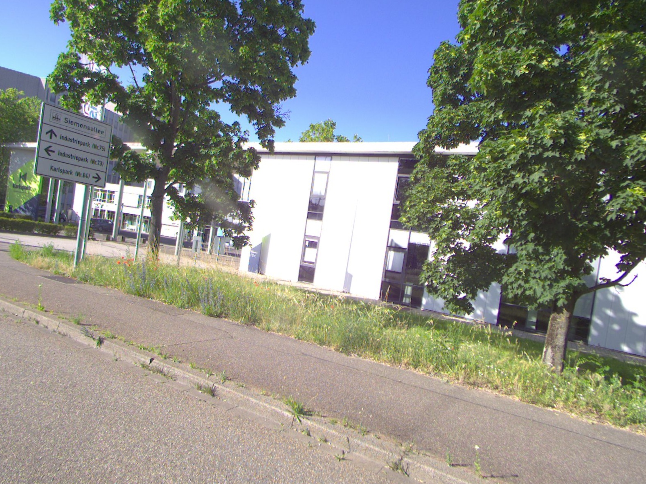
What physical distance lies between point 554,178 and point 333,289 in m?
18.0

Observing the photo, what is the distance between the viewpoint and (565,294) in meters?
7.46

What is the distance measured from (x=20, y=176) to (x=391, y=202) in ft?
145

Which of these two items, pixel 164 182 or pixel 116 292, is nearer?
pixel 116 292

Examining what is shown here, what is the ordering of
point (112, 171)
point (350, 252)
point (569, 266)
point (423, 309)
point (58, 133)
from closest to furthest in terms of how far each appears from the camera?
point (569, 266) < point (58, 133) < point (112, 171) < point (423, 309) < point (350, 252)

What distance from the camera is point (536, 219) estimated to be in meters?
5.84

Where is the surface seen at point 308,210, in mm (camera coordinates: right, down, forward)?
(-924, -1873, 24891)

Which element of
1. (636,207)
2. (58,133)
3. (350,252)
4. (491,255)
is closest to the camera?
(636,207)

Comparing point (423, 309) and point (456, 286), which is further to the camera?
point (423, 309)

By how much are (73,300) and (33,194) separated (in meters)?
46.2

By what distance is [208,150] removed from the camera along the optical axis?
43.3 feet

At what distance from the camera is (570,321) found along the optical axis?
26.4ft

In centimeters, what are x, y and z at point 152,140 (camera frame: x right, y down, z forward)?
(-588, -338, 1381)

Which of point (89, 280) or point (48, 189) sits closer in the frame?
point (89, 280)

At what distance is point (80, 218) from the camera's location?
3061 inches

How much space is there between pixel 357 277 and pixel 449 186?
1376cm

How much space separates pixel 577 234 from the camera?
655 cm

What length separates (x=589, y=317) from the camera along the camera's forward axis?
57.5ft

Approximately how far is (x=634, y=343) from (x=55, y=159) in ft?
70.4

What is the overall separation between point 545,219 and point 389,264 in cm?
1592

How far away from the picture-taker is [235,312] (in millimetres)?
7643

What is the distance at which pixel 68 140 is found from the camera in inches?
420

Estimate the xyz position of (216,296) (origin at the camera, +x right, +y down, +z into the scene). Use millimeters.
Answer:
(-2310, 1136, 8624)
